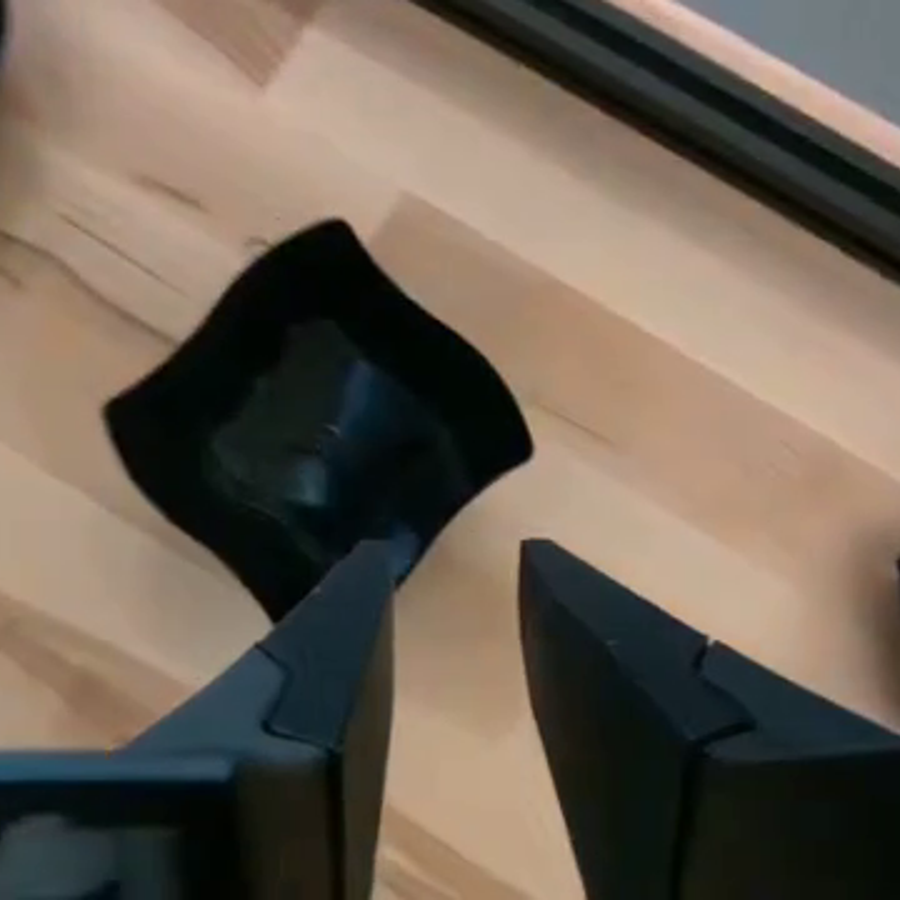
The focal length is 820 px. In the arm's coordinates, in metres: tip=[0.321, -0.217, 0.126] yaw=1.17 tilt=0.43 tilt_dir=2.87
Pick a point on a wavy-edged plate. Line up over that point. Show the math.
Wavy-edged plate: at (318, 436)
Where the gripper would land: (461, 538)
Error right in the picture ≈ -0.042 m
Error up in the picture ≈ 0.031 m
Picture right, in the arm's axes = (cos(yaw), sin(yaw)) = (cos(1.17), sin(1.17)) = (0.390, 0.921)
Picture up, in the arm's axes = (-sin(yaw), cos(yaw)) = (-0.921, 0.390)
Move = error right · picture right + error up · picture up = -0.042 · (0.390, 0.921) + 0.031 · (-0.921, 0.390) = (-0.045, -0.027) m
Goal = tip + move = (0.321, -0.217) + (-0.045, -0.027) = (0.276, -0.244) m
Length of the move = √((-0.045)² + (-0.027)²) = 0.052 m
Lined up before moving (within 0.02 m)? 0.052 ≥ 0.02, so no
